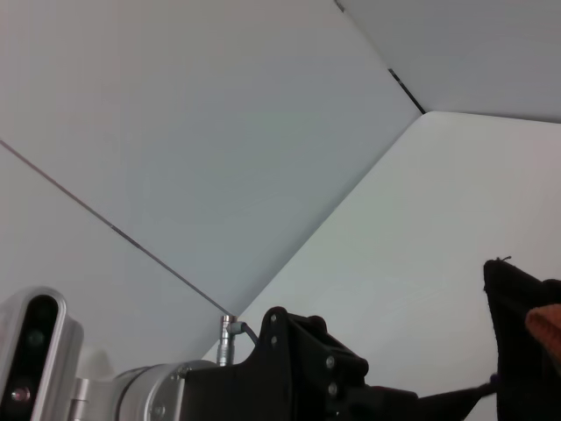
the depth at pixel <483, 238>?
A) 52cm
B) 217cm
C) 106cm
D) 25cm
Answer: A
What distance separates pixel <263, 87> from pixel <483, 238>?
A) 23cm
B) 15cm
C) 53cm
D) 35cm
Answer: D
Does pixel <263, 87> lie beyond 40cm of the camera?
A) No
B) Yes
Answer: B
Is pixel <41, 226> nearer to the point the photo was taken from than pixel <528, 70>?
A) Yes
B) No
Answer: B
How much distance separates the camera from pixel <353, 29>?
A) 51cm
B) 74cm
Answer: B
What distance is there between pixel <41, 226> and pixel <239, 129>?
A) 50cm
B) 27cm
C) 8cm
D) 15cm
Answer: B
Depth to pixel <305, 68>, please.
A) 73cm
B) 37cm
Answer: A
